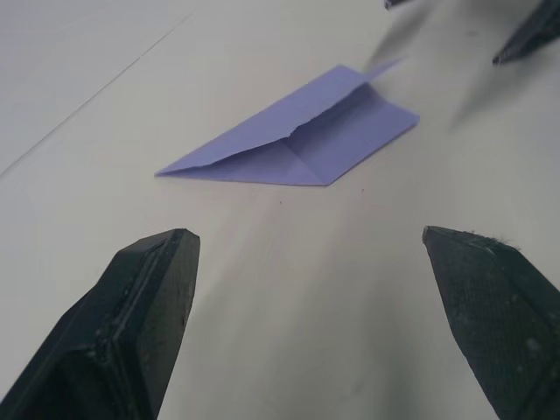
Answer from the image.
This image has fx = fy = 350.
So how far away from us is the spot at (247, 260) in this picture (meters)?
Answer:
Roughly 0.172 meters.
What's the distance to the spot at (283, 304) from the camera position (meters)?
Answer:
I'd estimate 0.153 meters.
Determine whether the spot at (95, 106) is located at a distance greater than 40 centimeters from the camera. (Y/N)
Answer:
N.
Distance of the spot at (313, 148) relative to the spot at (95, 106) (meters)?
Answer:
Straight line: 0.195 meters.
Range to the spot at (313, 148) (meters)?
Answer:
Around 0.206 meters.
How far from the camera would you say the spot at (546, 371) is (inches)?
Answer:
Maybe 2.3 inches.
